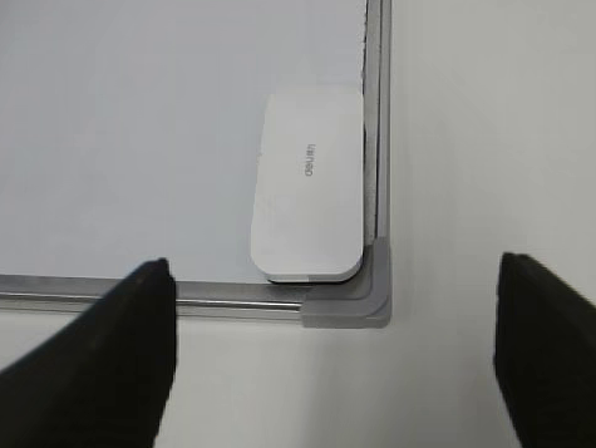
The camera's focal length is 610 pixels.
**Question:** Which is more close to camera, the spot at [38, 325] or the spot at [23, 68]? Answer in a sentence.
**Answer:** Between the spot at [23, 68] and the spot at [38, 325], the nearer to the camera turns out to be the spot at [38, 325].

**Question:** Estimate the camera's range to the spot at [62, 375]. (Unit: centimeters) Answer in a sentence.
**Answer:** The camera is separated from the spot at [62, 375] by 8.3 cm.

**Question:** How far from the camera would you say the spot at [69, 369] is? (Unit: centimeters) Answer in a sentence.
**Answer:** Seen from the camera, the spot at [69, 369] lies at a depth of 8.4 cm.

**Question:** Which of the spot at [132, 69] and the spot at [488, 300] is at the greater distance from the camera? Answer in a sentence.
**Answer:** Of the spot at [132, 69] and the spot at [488, 300], the more distant from the viewpoint is the spot at [132, 69].

**Question:** What's the depth of the spot at [164, 299] in this frame? (Unit: centimeters) Answer in a sentence.
**Answer:** The camera sees the spot at [164, 299] at a depth of 11.4 cm.

